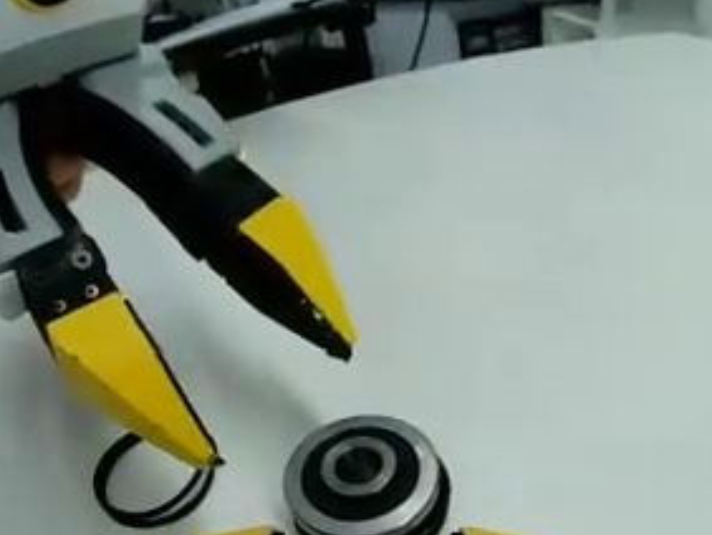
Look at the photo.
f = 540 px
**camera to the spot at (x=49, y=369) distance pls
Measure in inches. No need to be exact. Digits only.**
9

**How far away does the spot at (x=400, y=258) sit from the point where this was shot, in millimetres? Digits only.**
259

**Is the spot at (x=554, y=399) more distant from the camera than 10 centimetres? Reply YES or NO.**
YES

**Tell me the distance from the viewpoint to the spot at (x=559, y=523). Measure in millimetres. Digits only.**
127

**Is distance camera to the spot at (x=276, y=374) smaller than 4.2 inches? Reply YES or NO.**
NO

